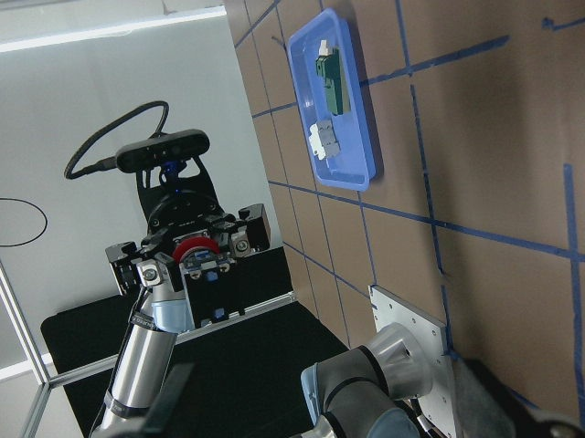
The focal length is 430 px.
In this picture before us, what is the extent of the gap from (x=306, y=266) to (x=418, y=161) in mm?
790

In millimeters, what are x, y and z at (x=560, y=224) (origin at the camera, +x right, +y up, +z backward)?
(290, -5, -461)

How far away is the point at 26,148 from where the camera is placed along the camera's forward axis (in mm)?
2154

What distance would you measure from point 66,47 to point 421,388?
7.470 ft

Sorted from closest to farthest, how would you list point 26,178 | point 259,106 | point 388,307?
point 388,307
point 259,106
point 26,178

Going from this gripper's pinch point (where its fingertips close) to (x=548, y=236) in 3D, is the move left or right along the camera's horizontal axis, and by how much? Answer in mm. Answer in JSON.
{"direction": "right", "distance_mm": 277}

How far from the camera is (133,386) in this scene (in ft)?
2.095

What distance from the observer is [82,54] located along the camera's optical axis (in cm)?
217.5

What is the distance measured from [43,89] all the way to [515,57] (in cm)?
231.7

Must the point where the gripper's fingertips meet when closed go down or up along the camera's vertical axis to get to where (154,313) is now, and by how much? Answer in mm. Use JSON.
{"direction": "down", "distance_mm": 60}

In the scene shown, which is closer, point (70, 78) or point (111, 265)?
point (111, 265)

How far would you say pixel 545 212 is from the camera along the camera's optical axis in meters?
0.476

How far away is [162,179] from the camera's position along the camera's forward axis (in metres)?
0.401

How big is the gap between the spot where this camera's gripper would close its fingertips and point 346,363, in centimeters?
67.1

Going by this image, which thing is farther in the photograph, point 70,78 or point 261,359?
point 70,78

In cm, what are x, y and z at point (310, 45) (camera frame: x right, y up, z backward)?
(3.4, 36.8, -89.9)

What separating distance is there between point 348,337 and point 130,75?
6.006ft

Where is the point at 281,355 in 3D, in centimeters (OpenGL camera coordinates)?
(-5.9, -65.6, -204.3)

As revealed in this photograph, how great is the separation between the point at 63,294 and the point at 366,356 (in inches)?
79.98

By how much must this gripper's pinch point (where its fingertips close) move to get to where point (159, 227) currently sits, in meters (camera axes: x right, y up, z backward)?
(-0.133, 0.050, -0.224)

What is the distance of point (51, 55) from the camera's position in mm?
2135

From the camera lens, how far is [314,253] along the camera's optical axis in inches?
50.40

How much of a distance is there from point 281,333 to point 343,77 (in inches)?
59.81

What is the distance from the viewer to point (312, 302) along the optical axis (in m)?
1.471

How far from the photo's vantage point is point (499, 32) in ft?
1.516

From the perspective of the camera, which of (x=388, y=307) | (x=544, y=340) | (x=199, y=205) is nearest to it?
(x=199, y=205)

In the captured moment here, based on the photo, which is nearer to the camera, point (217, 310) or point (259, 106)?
point (217, 310)
